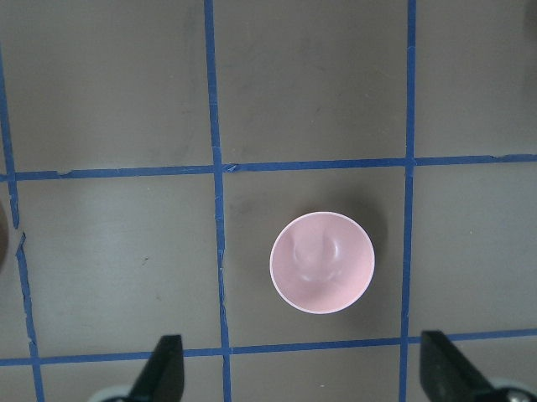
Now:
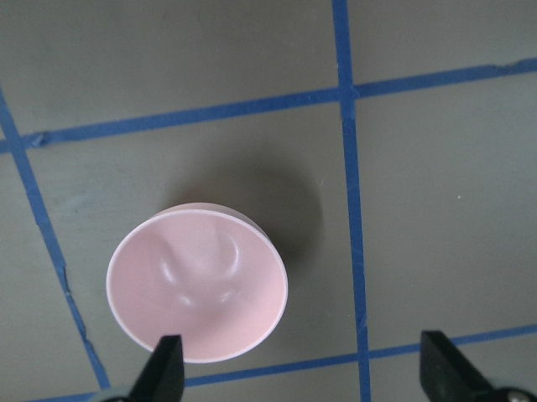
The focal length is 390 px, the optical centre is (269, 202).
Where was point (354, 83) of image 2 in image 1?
[414, 157]
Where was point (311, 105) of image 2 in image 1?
[389, 166]
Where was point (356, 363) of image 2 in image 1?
[398, 345]
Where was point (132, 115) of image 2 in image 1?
[288, 161]
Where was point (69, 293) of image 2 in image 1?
[221, 269]
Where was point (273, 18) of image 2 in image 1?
[375, 118]
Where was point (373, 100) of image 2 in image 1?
[424, 167]
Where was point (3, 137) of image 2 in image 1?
[212, 164]
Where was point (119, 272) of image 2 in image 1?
[274, 248]
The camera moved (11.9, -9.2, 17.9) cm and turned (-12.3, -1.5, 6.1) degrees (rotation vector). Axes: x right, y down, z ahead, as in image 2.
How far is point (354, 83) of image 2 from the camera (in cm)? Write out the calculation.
Same point in image 1: (414, 157)
Lens distortion: small
With the camera's turn undone = (414, 157) rotated by (12.3, 1.5, -6.1) degrees = (423, 51)
Disparity in x = 423 - 354 = 69 px
Pixels from centre = 423 - 269 = 154 px
Depth = (focal length * move right - pixels from centre * move ahead) / disparity = (390 * 11.9 - 154 * 17.9) / 69 = (4641 - 2756.6) / 69 = 1884.4 / 69 = 27.3 cm
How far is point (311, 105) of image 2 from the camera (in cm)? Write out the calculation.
Same point in image 1: (389, 166)
Lens distortion: small
With the camera's turn undone = (389, 166) rotated by (12.3, 1.5, -6.1) degrees = (397, 64)
Disparity in x = 397 - 311 = 86 px
Pixels from centre = 397 - 269 = 128 px
Depth = (focal length * move right - pixels from centre * move ahead) / disparity = (390 * 11.9 - 128 * 17.9) / 86 = (4641 - 2291.2) / 86 = 2349.8 / 86 = 27.3 cm
